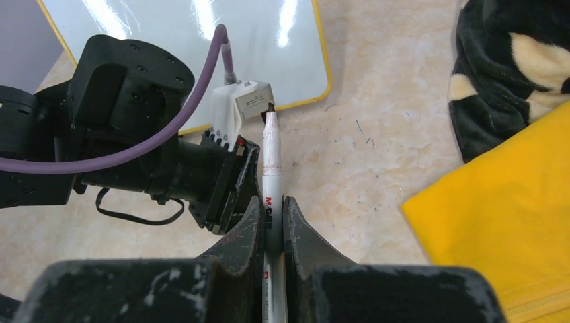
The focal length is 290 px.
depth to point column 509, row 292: 247 mm.
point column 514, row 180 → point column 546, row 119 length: 80 mm.
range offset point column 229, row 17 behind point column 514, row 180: 82 mm.
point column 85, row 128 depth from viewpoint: 199 mm.
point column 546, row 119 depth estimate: 301 mm.
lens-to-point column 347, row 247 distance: 339 mm.
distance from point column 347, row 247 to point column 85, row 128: 281 mm.
